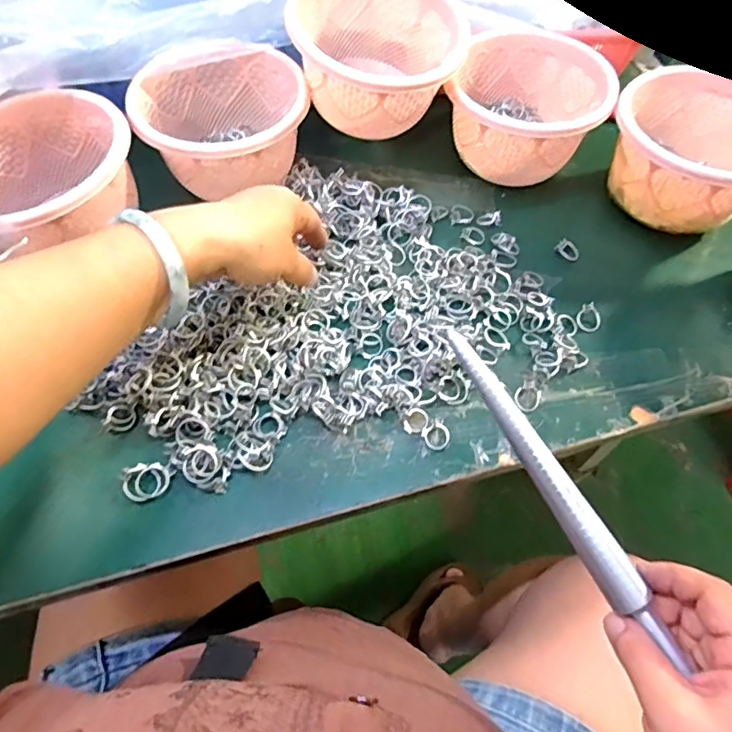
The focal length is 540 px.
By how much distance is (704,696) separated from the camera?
0.247 metres

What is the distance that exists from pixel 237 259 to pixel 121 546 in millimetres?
200

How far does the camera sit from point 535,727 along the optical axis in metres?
0.422

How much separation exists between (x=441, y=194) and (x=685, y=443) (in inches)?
38.80

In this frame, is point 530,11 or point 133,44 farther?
point 530,11

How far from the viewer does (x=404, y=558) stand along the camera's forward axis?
1.059 metres

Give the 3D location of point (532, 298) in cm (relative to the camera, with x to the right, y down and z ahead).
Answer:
(13.8, -5.6, 44.7)

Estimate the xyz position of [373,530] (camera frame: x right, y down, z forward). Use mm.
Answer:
(15, 325, 1069)

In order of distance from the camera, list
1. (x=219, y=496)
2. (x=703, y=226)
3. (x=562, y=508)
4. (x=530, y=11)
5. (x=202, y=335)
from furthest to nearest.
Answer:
(x=530, y=11)
(x=703, y=226)
(x=202, y=335)
(x=219, y=496)
(x=562, y=508)

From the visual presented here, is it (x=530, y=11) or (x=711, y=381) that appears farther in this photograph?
(x=530, y=11)

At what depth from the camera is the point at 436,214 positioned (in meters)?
0.499

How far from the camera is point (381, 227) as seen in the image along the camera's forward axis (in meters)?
0.479

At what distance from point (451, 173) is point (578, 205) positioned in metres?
0.126

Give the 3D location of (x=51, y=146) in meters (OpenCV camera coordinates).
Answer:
(-0.276, -0.192, 0.473)

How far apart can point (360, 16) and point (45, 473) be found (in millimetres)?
472

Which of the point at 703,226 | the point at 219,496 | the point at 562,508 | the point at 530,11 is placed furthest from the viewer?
the point at 530,11

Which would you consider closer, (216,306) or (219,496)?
(219,496)

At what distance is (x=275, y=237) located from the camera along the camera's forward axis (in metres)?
0.342

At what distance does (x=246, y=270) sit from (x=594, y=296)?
29.2 cm

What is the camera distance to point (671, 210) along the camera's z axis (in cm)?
45.8

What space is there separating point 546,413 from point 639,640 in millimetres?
163

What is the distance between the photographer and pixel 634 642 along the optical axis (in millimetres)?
278

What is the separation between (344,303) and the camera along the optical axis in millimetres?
436
